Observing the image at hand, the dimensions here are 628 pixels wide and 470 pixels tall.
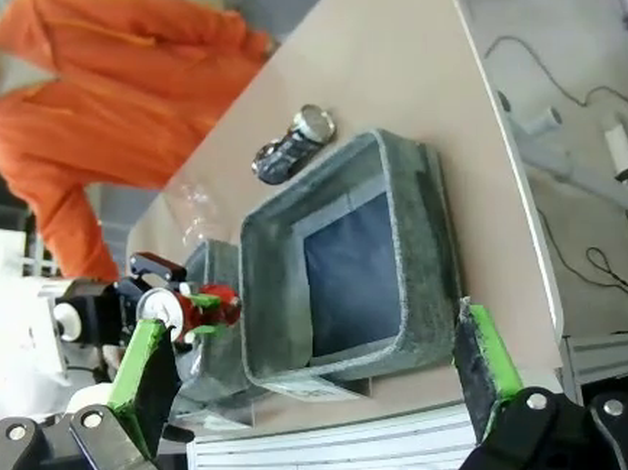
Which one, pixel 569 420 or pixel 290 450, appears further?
pixel 290 450

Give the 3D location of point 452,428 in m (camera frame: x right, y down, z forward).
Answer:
(0.178, 0.251, 0.634)

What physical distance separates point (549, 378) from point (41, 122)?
3.438 feet

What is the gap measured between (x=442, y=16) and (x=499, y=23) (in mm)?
1146

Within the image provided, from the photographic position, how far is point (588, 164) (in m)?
1.241

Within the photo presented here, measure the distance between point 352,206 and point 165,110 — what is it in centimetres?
66.6

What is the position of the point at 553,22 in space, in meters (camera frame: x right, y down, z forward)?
(0.712, -0.615, 1.356)

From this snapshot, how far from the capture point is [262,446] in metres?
0.987

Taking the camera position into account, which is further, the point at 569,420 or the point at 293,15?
the point at 293,15

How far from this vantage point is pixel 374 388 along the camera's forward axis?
564 millimetres

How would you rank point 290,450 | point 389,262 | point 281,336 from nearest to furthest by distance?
point 389,262, point 281,336, point 290,450

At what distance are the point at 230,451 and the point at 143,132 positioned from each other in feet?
2.416

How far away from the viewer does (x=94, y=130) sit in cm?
107.3

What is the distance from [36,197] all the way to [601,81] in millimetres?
1431

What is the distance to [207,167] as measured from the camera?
1.046 meters

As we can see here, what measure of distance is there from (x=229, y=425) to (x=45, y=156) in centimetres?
69.7

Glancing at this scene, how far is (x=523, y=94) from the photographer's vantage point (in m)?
1.435

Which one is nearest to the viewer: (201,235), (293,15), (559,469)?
(559,469)

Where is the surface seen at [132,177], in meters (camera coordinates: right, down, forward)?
(-0.426, -0.133, 1.182)

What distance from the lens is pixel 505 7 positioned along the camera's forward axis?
1.500m

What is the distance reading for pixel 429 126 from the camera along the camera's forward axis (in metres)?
0.552

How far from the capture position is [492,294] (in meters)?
0.463
